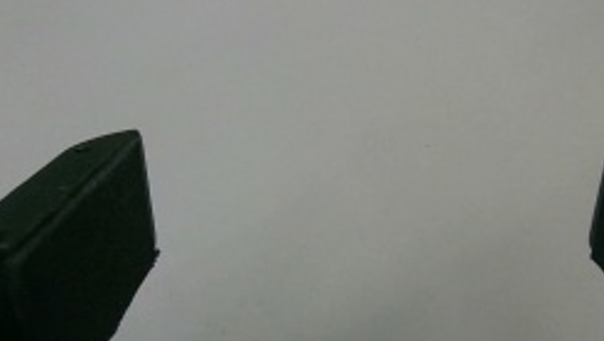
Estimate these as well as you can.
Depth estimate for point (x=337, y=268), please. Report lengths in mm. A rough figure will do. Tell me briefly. The estimated depth of point (x=337, y=268) from the camera is 169 mm.
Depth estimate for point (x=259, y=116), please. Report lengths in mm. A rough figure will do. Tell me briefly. The estimated depth of point (x=259, y=116) from the camera is 220 mm.
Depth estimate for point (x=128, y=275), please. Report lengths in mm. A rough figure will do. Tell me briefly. The estimated depth of point (x=128, y=275) from the camera is 93 mm.
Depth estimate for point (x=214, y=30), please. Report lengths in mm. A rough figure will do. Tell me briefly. The estimated depth of point (x=214, y=30) from the camera is 263 mm.
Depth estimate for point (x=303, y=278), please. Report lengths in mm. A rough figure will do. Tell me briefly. The estimated depth of point (x=303, y=278) from the camera is 169 mm.
